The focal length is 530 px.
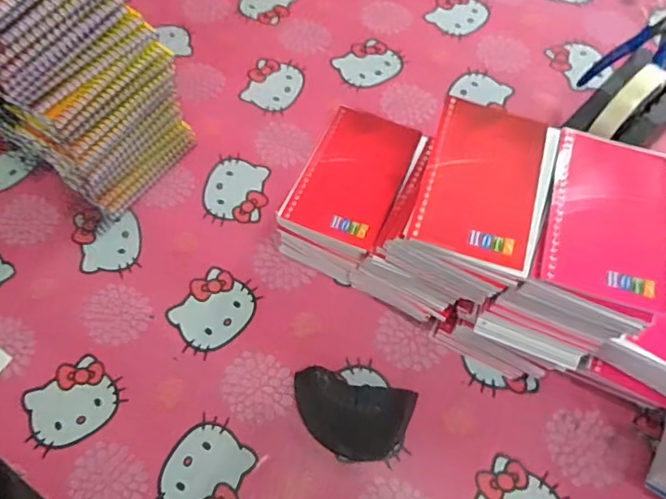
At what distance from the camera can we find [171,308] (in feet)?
1.715

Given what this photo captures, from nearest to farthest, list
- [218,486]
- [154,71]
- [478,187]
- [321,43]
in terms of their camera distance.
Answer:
[478,187], [218,486], [154,71], [321,43]

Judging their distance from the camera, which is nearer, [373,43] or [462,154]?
[462,154]

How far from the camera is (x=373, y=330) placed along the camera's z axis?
0.516 meters

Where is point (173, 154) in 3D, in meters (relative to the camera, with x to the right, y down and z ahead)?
(-0.179, -0.107, 0.586)

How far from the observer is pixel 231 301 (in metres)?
0.529

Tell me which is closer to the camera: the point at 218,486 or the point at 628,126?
the point at 218,486

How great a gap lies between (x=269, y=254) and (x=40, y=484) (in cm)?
29.3

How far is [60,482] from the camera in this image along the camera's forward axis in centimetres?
44.9

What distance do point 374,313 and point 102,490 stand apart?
290 mm

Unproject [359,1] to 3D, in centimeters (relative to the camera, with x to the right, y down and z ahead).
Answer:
(3.6, -34.1, 73.4)

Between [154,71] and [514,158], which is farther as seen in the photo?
[154,71]

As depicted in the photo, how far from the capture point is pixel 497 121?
42.0cm

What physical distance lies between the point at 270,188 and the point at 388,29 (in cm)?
28.8

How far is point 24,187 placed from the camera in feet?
1.923

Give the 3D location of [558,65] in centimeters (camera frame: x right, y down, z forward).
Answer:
(28.0, -23.0, 68.4)

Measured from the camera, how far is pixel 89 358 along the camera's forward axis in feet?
1.632

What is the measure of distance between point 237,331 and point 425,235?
233mm

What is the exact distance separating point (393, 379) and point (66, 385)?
30.6 centimetres

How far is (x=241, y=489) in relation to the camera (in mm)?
449

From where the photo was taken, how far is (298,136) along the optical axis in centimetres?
62.4

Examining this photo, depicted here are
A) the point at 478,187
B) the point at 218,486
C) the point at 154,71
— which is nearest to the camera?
the point at 478,187

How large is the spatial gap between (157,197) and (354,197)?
0.249m
